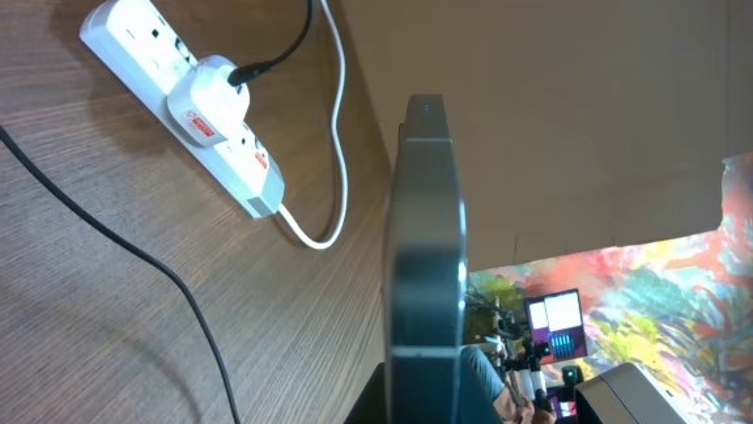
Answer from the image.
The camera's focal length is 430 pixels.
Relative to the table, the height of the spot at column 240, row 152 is 26mm.
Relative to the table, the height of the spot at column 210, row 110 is 55mm.
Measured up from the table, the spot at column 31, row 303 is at 0mm.
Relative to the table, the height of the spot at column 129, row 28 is 27mm.
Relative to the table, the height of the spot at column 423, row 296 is 253mm.
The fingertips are 236mm off the table.
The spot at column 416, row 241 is 253mm above the table.
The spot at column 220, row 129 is 53mm above the table.
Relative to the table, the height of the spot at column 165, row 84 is 26mm.
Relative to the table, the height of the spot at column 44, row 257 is 0mm.
